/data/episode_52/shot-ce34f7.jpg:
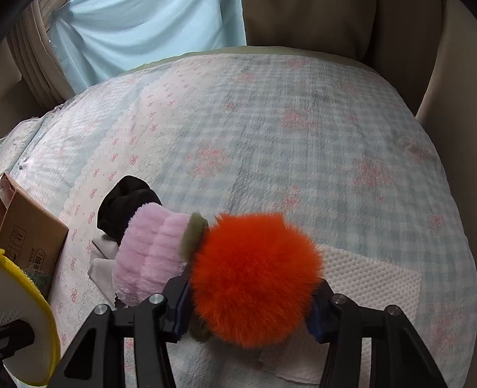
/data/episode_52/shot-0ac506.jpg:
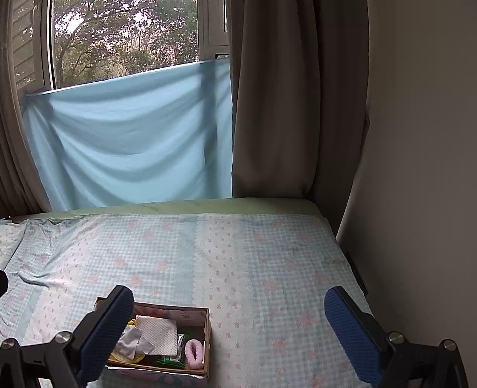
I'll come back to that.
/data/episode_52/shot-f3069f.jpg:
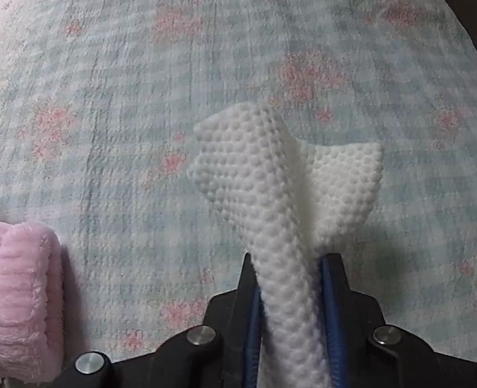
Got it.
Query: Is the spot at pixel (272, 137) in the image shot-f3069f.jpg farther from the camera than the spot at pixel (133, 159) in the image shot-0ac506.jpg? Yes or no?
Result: no
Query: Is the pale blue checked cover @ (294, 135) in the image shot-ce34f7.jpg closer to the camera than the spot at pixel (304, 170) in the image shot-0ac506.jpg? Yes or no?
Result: yes
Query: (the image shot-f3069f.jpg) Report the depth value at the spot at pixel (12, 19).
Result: 28.3 cm
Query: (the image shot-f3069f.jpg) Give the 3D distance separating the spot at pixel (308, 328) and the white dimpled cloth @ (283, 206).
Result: 3.6 cm
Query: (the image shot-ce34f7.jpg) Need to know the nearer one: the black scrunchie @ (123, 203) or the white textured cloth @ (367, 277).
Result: the white textured cloth
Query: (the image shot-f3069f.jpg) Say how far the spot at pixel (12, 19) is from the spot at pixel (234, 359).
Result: 37.2 cm
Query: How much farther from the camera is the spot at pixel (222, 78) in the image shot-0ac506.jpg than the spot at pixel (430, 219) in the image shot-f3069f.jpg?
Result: 82.5 cm
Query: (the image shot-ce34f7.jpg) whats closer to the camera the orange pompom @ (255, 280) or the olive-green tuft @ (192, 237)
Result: the orange pompom
